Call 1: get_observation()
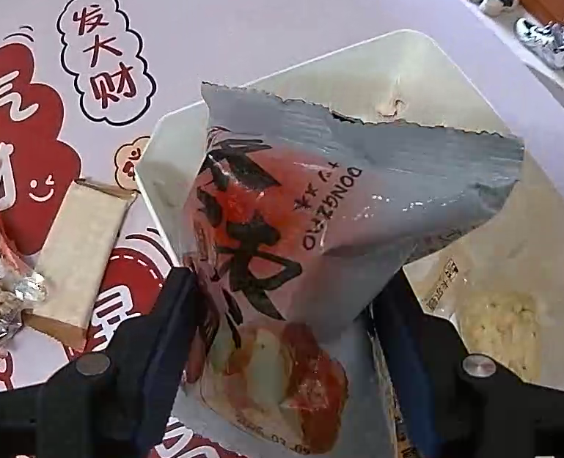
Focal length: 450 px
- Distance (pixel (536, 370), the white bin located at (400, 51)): 26.8 centimetres
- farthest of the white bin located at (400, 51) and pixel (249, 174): the white bin located at (400, 51)
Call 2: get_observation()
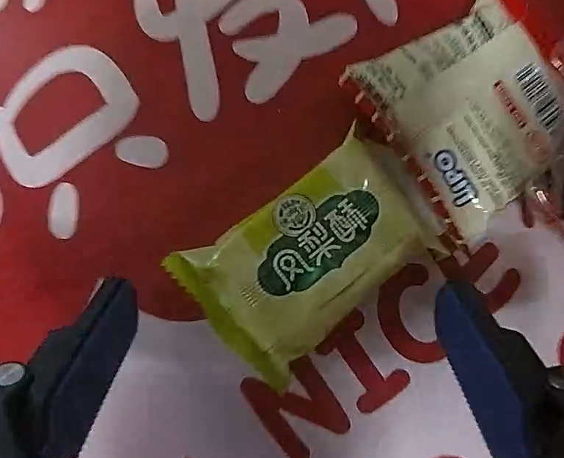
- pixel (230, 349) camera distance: 13.3 centimetres
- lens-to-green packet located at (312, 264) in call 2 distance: 12.0 centimetres
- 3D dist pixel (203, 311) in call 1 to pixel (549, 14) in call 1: 195.3 centimetres
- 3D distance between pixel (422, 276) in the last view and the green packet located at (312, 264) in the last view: 3.8 centimetres
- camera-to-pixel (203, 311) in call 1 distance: 10.8 centimetres
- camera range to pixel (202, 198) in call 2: 14.1 centimetres
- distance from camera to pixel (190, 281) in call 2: 12.3 centimetres
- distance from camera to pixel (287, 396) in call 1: 9.7 centimetres
